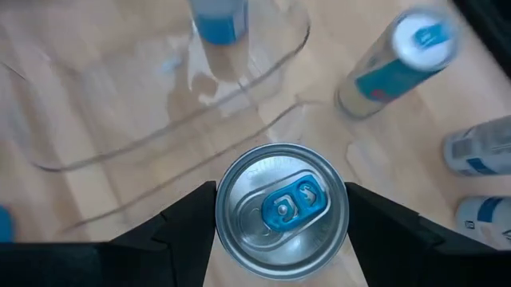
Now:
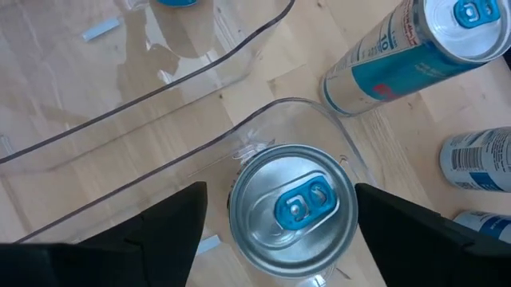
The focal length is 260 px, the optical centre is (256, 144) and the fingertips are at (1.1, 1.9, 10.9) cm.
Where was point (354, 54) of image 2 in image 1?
[356, 70]
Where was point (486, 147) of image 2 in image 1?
[477, 137]
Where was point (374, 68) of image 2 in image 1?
[370, 78]
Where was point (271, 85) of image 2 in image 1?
[295, 98]
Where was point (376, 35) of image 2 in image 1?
[368, 56]
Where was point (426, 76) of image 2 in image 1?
[405, 82]
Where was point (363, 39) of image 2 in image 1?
[361, 59]
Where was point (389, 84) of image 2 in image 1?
[383, 89]
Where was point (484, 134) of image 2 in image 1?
[475, 126]
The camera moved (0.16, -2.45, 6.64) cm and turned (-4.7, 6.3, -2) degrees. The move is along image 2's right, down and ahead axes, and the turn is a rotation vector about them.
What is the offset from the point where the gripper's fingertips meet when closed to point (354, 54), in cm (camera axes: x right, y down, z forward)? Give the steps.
Same point in image 1: (356, 70)
Lens distortion: small
With the camera's turn undone = (356, 70) rotated by (4.7, -6.3, 2) degrees = (329, 53)
Parallax in x = 329 − 354 = -25 px
Pixels from centre = 329 − 256 = 73 px
Depth = (focal length × move right − pixels from centre × move ahead) ÷ parallax = (260 × 0.16 − 73 × 6.64) ÷ (-25) = (41.6 − 484.72) ÷ (-25) = -443.12 ÷ (-25) = 17.7 cm
Right of the camera = (x − centre x) × depth ÷ focal length = (354 − 256) × 17.7 ÷ 260 = 6.7 cm
Down from the camera = (y − centre y) × depth ÷ focal length = (54 − 144) × 17.7 ÷ 260 = -6.1 cm
Offset = (right, down, depth) − fingertips = (6.7, -6.1, 17.7) − (1.1, 1.9, 10.9) = (5.6, -8.0, 6.8) cm
Between the fingers? no
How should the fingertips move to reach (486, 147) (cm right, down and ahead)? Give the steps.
Same point in image 1: (477, 137)
Lens distortion: small
With the camera's turn undone = (477, 137) rotated by (4.7, -6.3, 2) degrees = (433, 124)
Parallax in x = 433 − 486 = -53 px
Pixels from centre = 433 − 256 = 177 px
Depth = (focal length × move right − pixels from centre × move ahead) ÷ parallax = (260 × 0.16 − 177 × 6.64) ÷ (-53) = (41.6 − 1175.28) ÷ (-53) = -1133.68 ÷ (-53) = 21.4 cm
Right of the camera ≈ 19.2 cm
Down from the camera ≈ 0.3 cm
Offset = (right, down, depth) − fingertips = (19.2, 0.3, 21.4) − (1.1, 1.9, 10.9) = (18.1, -1.6, 10.5) cm
Between the fingers? no
